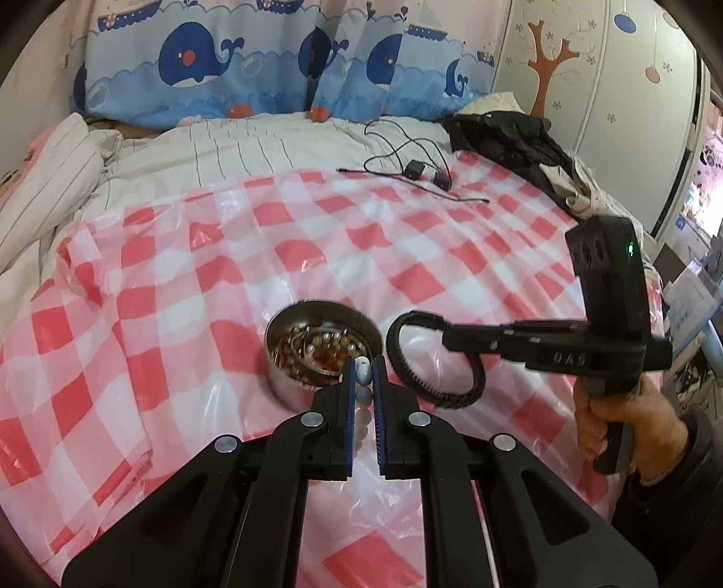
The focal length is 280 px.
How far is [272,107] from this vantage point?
0.81 meters

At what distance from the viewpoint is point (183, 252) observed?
1.045 ft

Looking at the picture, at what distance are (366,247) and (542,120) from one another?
0.85 metres

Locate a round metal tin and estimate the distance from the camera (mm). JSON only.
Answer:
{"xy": [290, 390], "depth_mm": 197}

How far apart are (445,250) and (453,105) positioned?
1.00 metres

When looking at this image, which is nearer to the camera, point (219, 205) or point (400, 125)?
point (219, 205)

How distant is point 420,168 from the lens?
0.69m

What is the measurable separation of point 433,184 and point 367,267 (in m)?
0.45

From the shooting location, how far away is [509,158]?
0.67 metres

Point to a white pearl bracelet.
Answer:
[363, 375]

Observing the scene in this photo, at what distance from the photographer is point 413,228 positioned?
0.44 m

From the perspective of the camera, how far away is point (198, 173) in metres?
0.51

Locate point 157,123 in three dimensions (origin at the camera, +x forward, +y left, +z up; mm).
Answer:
(542, 594, 507)

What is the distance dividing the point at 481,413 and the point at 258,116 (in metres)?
1.00

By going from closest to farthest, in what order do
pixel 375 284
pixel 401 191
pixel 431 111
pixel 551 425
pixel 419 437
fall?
pixel 419 437, pixel 551 425, pixel 375 284, pixel 401 191, pixel 431 111

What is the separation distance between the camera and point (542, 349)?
13.8 centimetres

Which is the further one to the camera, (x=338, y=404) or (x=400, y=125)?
(x=400, y=125)

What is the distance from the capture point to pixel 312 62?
2.307ft

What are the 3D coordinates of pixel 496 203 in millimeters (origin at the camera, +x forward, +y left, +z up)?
(590, -330, 221)
